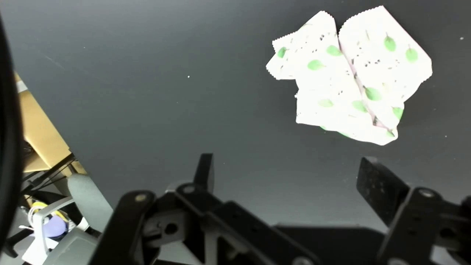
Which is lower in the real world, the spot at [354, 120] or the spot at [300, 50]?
It's the spot at [300, 50].
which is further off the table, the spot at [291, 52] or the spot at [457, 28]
It's the spot at [291, 52].
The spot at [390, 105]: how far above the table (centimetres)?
It's 4.1 cm up.
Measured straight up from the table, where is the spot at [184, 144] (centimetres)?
Its height is 0.0 cm.
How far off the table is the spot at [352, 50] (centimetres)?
It's 1.6 cm up.
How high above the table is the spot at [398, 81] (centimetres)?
It's 2.0 cm up.
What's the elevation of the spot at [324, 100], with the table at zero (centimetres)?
Its height is 5.6 cm.
